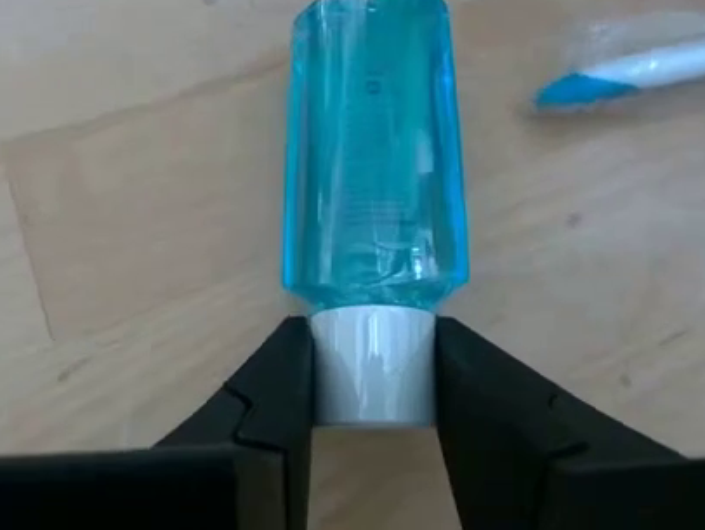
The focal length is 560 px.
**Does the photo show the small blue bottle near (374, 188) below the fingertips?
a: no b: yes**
a

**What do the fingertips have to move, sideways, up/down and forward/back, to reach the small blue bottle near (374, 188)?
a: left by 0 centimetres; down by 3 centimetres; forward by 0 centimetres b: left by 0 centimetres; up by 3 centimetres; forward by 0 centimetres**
b

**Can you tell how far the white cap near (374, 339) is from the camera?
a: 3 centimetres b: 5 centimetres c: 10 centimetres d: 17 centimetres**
c

